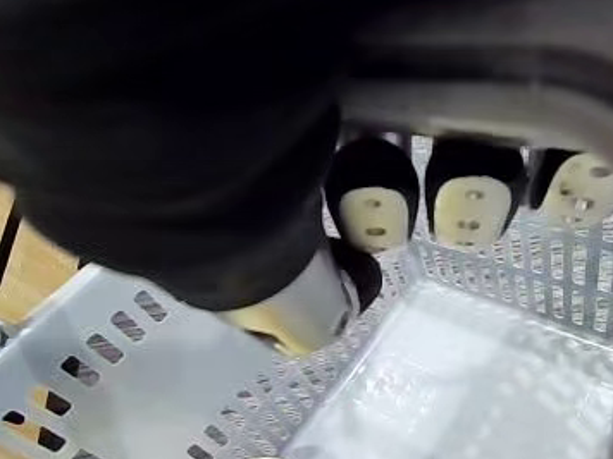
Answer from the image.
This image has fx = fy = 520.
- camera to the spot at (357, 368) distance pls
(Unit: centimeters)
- From the lens, the spot at (357, 368) is about 34.6 centimeters away.
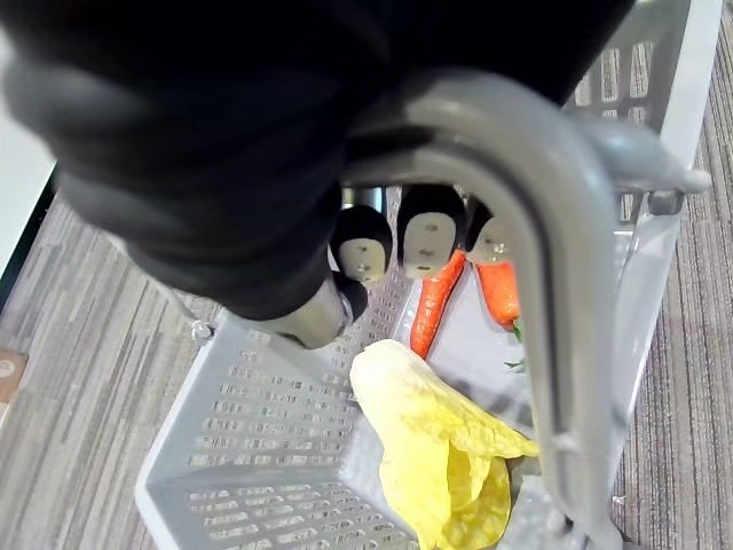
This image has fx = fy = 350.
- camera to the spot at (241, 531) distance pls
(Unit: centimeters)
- From the lens, the spot at (241, 531) is about 26.2 centimeters away.
